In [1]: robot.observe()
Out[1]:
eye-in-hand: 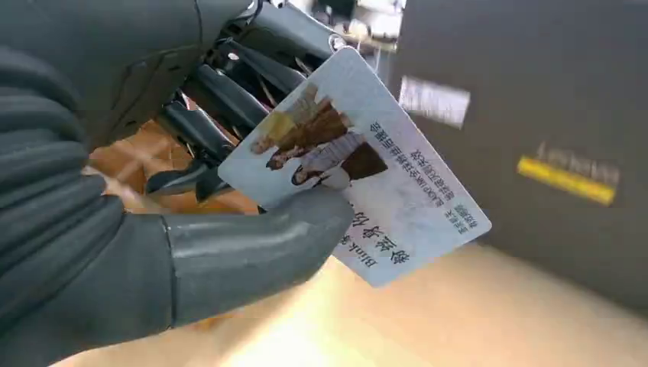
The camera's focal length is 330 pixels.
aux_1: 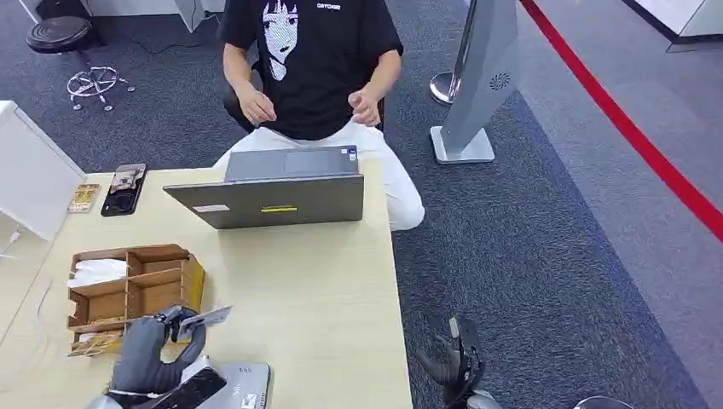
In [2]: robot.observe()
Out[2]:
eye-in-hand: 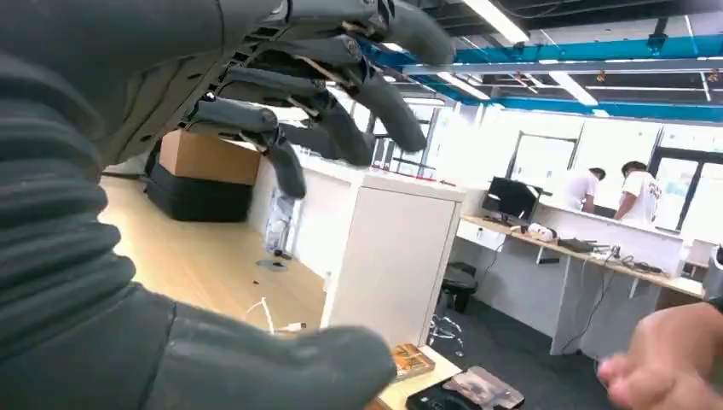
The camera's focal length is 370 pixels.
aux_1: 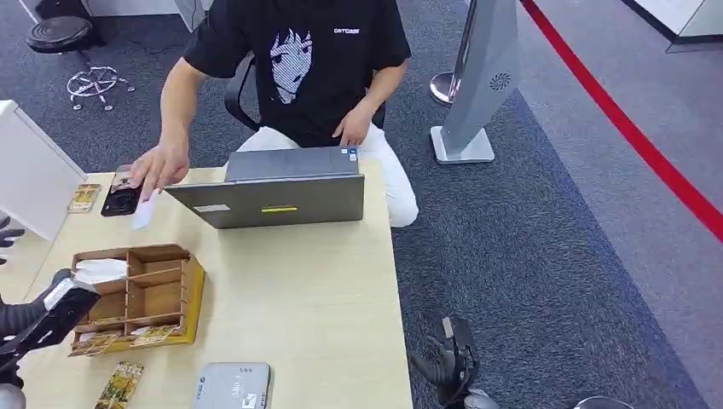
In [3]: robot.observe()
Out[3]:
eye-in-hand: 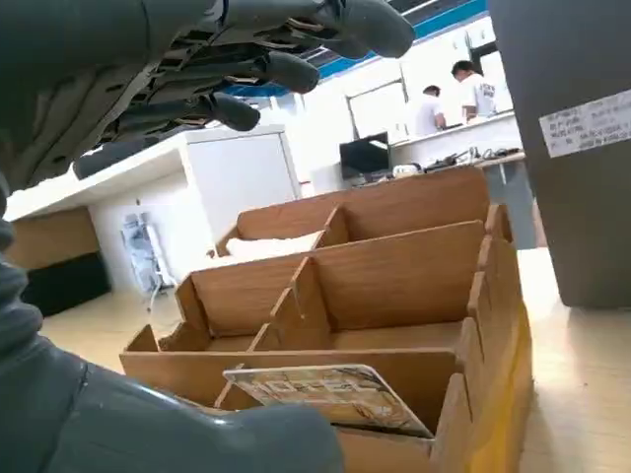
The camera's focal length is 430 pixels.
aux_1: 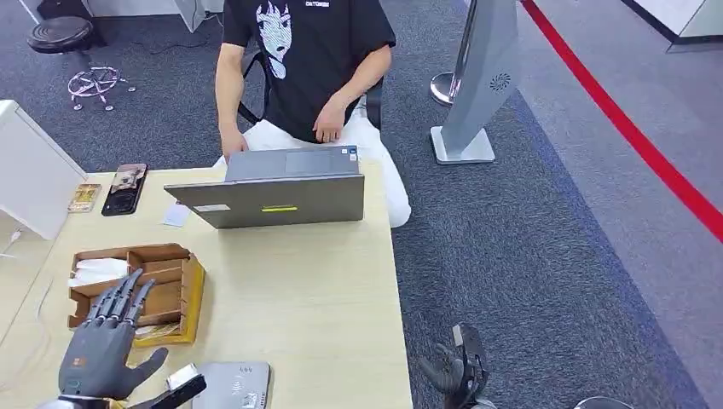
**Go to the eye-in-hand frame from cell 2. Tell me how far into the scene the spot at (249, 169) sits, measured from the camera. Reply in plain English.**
Roughly 98.4 centimeters.

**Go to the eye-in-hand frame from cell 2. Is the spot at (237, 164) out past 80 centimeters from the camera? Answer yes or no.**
Yes

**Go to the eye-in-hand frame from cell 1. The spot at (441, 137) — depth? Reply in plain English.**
About 35.0 centimeters.

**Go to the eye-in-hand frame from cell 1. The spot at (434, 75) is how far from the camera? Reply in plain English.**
Close to 32.2 centimeters.

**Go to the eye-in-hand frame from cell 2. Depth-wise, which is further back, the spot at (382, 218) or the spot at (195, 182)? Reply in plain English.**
That's the spot at (195, 182).

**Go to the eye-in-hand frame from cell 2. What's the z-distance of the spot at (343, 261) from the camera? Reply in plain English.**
It's roughly 44.9 centimeters from the lens.

